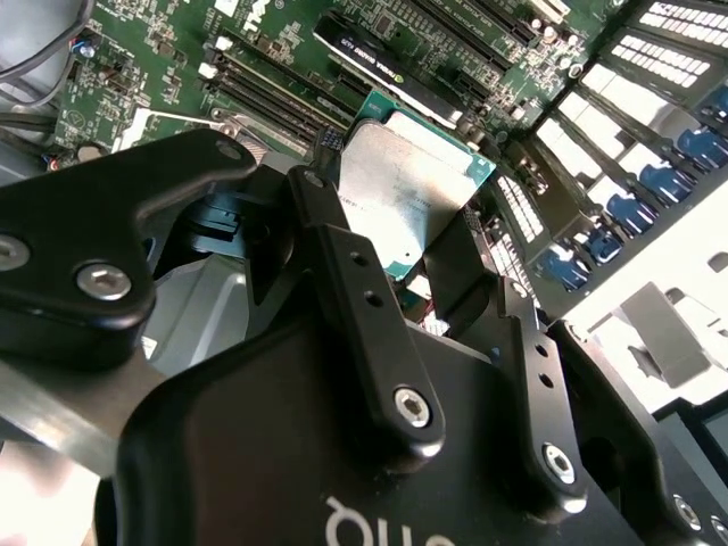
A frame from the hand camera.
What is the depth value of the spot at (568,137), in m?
Roughly 0.275 meters.
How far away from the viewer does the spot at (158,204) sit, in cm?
Estimated at 8.3 centimeters.
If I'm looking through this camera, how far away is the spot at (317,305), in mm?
Somewhere near 87 millimeters.
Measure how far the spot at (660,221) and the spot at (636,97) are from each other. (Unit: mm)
I get 81 millimeters.
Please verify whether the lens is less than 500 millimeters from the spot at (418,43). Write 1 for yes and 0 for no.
1
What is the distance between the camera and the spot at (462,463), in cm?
Estimated at 7.3 centimeters.
